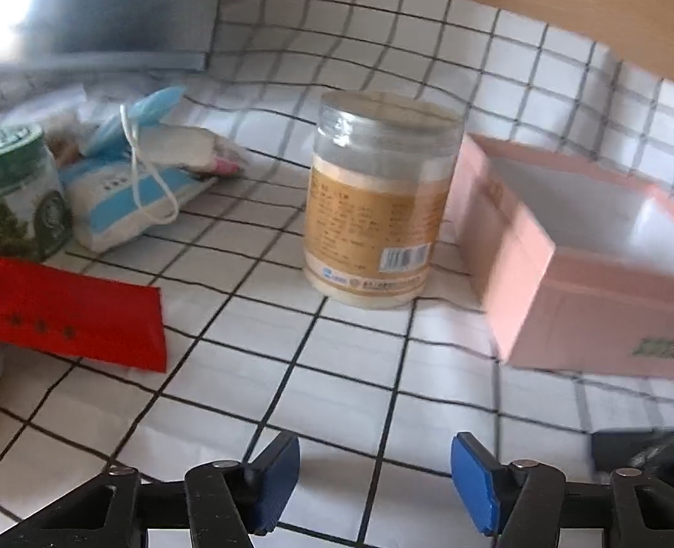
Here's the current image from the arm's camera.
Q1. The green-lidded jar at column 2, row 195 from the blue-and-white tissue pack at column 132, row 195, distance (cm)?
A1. Approx. 8.6 cm.

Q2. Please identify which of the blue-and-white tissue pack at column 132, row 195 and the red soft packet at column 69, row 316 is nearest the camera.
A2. The red soft packet.

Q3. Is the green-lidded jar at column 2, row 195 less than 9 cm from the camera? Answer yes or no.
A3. No.

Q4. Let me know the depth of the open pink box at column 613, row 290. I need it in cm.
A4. Approx. 20.8 cm.

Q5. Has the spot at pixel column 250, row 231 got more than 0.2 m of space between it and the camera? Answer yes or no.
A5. Yes.

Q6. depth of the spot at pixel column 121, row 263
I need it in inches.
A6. Approx. 10.8 in.

